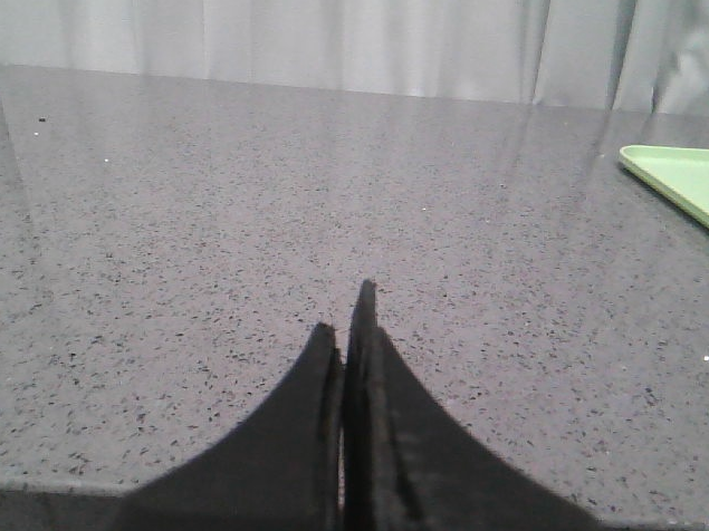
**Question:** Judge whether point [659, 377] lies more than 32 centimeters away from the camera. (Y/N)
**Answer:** N

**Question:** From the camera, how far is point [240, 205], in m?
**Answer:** approx. 0.380 meters

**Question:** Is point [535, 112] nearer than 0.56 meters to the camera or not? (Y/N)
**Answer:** N

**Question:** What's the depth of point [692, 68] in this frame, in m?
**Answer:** approx. 0.728 meters

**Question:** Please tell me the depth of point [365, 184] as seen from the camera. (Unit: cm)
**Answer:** approx. 43.2 centimeters

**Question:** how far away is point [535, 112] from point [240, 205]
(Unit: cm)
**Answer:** approx. 48.2 centimeters

